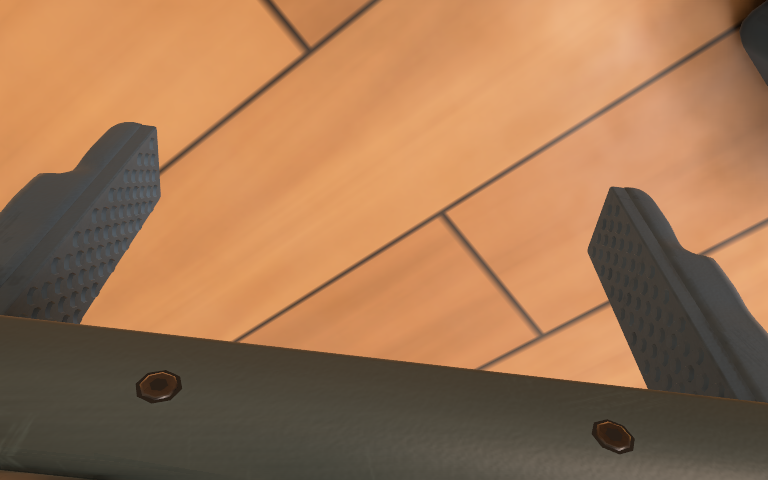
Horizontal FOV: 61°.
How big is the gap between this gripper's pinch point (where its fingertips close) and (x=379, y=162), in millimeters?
84

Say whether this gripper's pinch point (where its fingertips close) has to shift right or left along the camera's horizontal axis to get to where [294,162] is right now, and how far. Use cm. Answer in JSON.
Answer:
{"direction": "left", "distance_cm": 3.4}

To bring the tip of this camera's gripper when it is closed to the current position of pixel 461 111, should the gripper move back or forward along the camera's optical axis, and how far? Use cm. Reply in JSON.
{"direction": "forward", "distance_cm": 7.1}

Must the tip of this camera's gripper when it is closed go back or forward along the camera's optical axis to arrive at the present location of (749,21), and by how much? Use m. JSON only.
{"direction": "forward", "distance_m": 0.043}

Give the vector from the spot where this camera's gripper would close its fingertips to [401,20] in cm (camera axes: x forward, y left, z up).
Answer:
(5.4, -0.6, 6.1)

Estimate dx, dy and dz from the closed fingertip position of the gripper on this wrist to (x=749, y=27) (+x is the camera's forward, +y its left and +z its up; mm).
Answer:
(42, -116, 55)

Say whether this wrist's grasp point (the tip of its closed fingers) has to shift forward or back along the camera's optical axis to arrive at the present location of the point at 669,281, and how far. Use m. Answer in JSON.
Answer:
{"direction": "back", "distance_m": 0.037}

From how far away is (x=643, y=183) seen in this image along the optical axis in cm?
24.8

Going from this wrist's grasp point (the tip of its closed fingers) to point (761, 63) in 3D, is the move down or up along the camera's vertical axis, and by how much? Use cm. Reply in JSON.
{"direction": "up", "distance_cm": 4.4}

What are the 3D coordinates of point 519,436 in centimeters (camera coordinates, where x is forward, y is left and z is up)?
(7.1, -1.5, -2.1)

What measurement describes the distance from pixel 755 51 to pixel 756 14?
1.2 cm

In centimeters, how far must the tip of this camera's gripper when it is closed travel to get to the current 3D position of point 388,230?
9.9

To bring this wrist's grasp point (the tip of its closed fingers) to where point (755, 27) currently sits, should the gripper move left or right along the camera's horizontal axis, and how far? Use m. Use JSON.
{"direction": "right", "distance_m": 0.116}

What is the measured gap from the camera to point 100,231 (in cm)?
12.6

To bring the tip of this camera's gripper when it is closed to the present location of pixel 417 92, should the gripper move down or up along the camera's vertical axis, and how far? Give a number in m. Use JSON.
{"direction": "up", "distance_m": 0.040}

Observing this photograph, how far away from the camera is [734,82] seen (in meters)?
0.226

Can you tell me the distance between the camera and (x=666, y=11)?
0.703 feet

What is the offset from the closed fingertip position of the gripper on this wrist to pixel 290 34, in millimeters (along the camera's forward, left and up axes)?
(57, 32, 58)
